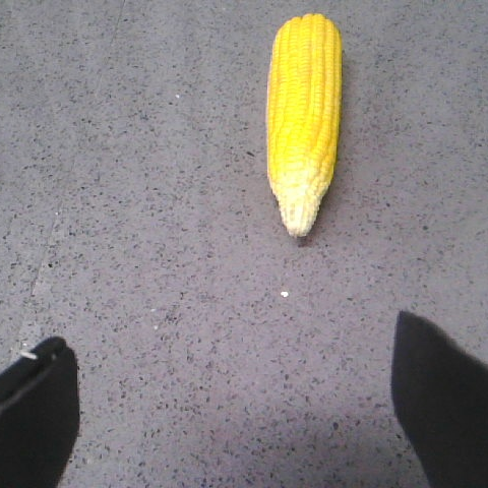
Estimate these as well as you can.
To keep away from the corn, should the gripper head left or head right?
left

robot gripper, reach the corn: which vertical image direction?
up

